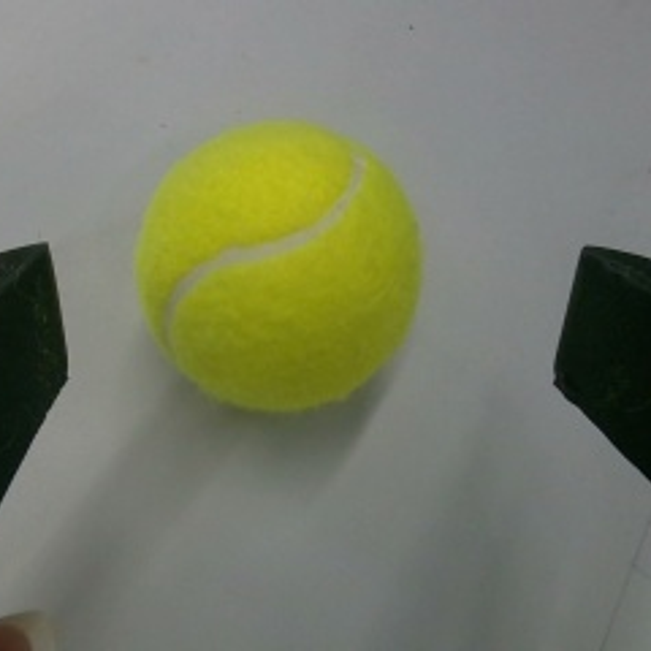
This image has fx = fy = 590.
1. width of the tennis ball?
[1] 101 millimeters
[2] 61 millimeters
2
